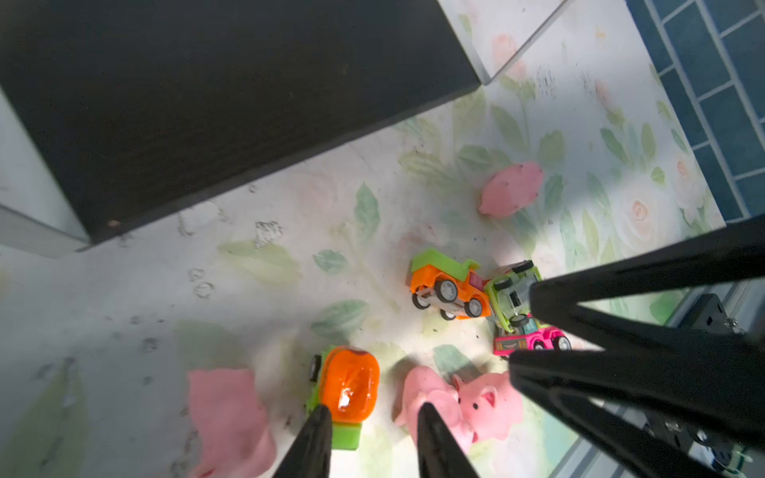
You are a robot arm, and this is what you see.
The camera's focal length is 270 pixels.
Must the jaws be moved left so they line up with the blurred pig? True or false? True
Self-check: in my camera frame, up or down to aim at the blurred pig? Down
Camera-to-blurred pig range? About 4.2 inches
